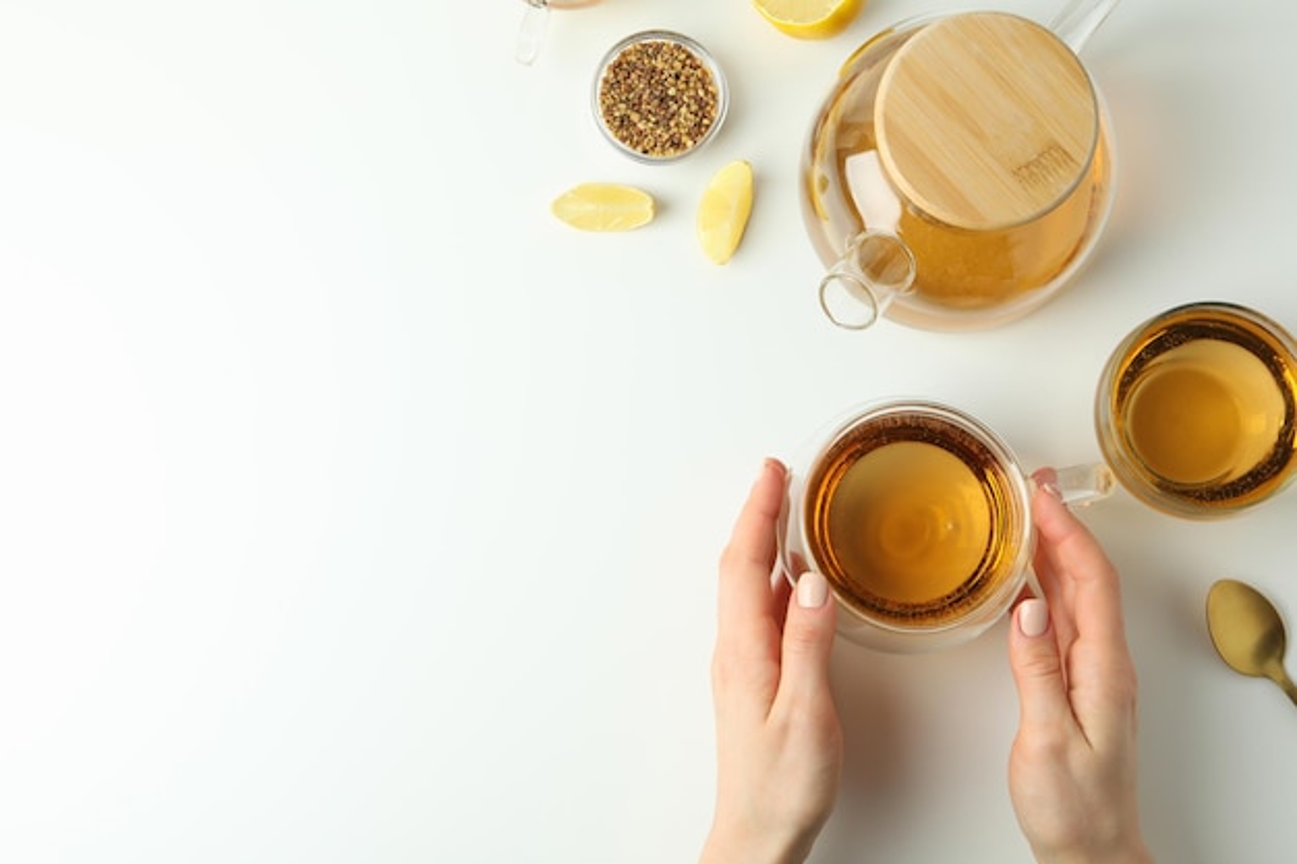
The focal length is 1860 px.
**Question:** How wide is the small glass bowl where the fingers would close on it? Tell me briefly.
**Answer:** My estimate is 2.3 in.

**Question:** Give your best guess for how wide the lemon slice at (603, 208) is. Tell me briefly.
**Answer:** 0.8 in or so.

**Question:** length the lemon slice at (603, 208) please
Tell me briefly.
**Answer:** Probably 1.7 in.

**Question:** Width of the glass cup of tea at (916, 521) greater than 2 in?
**Answer:** Yes.

**Question:** How far apart are the lemon slice at (603, 208) and the glass cup of tea at (916, 521) in real space, point to point? Tell me briefly.
**Answer:** 7.5 in

**Question:** teleop here, will the bamboo teapot lid fit between the pads at 6 in open?
**Answer:** Yes.

**Question:** How much distance separates the camera from the small glass bowl? Tell me briefly.
**Answer:** Approximately 31.8 in.

